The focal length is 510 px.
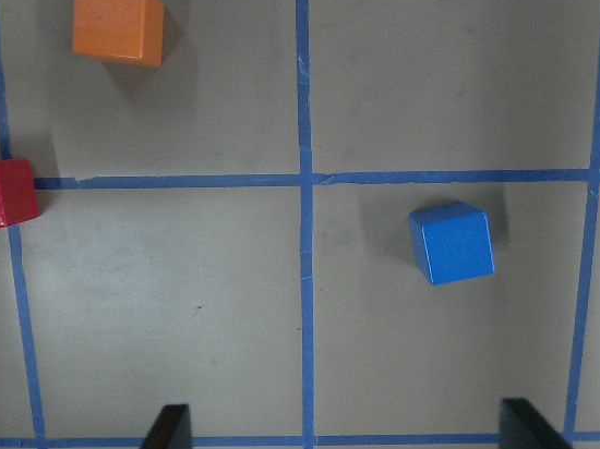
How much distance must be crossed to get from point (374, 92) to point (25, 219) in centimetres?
29.7

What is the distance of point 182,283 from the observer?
0.44 meters

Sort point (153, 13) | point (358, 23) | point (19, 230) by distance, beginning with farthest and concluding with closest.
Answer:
point (19, 230), point (358, 23), point (153, 13)

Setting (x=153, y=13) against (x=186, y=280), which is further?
(x=186, y=280)

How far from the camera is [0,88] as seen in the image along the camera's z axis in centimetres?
41.1

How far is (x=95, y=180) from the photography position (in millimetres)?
424

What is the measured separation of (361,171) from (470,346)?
0.18 metres

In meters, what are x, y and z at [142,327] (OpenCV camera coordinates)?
(-0.139, 0.091, 0.447)

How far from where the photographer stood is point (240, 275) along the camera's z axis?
0.44 m

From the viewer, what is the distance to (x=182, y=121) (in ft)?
1.36

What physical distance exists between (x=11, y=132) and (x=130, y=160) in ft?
0.33

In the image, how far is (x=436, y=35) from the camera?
0.40 meters

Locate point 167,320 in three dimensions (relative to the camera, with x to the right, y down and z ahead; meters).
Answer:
(-0.116, 0.085, 0.445)

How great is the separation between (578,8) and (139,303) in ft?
1.42

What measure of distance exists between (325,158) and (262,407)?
9.08 inches

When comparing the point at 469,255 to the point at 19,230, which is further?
the point at 19,230

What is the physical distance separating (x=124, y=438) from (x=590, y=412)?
0.43 m

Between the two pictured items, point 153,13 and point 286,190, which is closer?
point 153,13

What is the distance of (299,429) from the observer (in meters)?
0.46

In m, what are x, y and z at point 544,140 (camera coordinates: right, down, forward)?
(0.200, -0.069, 0.413)

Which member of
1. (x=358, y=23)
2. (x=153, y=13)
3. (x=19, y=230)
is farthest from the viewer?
(x=19, y=230)

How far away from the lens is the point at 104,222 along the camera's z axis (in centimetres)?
43.0

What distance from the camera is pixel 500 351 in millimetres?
447
